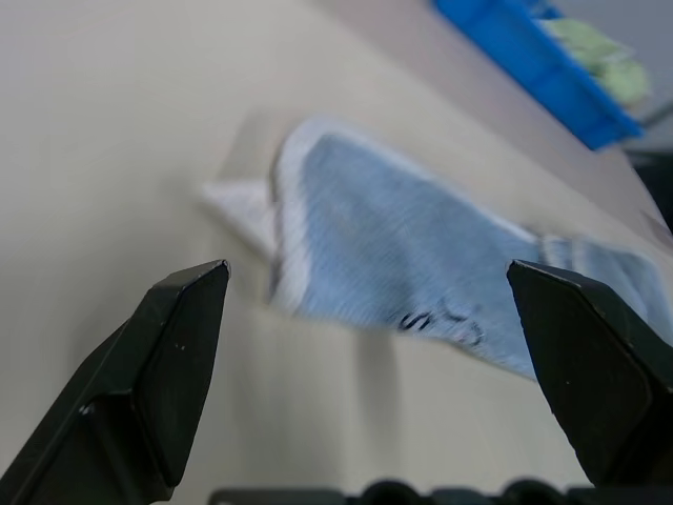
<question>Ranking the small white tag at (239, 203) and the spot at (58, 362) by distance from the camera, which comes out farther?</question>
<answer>the small white tag at (239, 203)</answer>
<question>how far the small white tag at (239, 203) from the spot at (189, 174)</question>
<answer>0.020 metres</answer>
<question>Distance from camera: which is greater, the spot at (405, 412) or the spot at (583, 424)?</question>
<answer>the spot at (405, 412)</answer>
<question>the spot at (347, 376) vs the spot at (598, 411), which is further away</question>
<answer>the spot at (347, 376)</answer>
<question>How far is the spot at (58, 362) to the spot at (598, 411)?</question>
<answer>0.115 metres</answer>
